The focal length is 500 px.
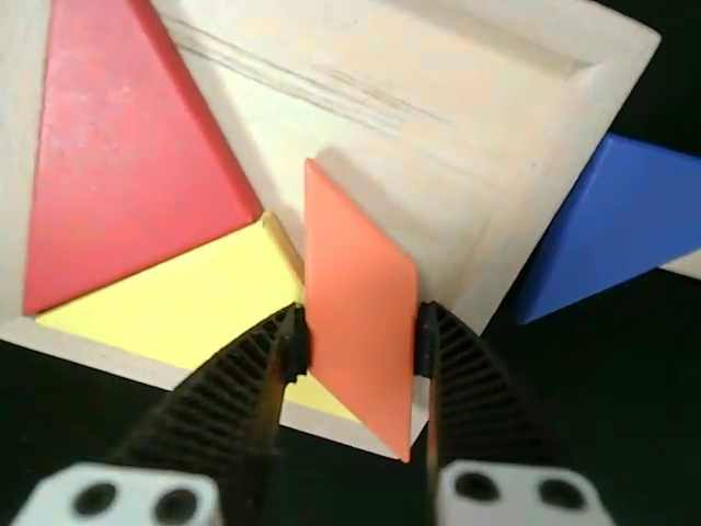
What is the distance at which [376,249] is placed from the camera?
11.4 cm

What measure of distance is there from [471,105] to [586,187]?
0.03m

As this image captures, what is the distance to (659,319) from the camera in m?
0.13

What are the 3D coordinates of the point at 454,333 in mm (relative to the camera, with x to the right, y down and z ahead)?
(25, 18, 112)

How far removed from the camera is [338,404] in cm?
13.9

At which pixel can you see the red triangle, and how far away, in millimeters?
[122, 164], 109 millimeters

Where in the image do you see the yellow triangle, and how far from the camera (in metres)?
(187,301), 0.124 metres

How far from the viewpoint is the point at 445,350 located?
10.7cm

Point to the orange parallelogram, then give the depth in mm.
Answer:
[356, 275], 116 mm

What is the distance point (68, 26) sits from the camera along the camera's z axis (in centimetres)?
9.8

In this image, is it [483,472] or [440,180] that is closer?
[483,472]

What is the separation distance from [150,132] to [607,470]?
16.2cm

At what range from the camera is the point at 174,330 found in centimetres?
12.8

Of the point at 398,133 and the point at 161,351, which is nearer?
the point at 398,133

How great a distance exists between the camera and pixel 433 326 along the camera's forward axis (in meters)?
0.11

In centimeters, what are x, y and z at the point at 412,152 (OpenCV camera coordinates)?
(1.5, -2.3, 11.2)

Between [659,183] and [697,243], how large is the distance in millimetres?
19

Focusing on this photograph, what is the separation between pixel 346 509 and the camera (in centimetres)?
16.6

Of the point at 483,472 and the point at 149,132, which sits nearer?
the point at 483,472

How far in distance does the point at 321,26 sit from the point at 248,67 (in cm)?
1.8
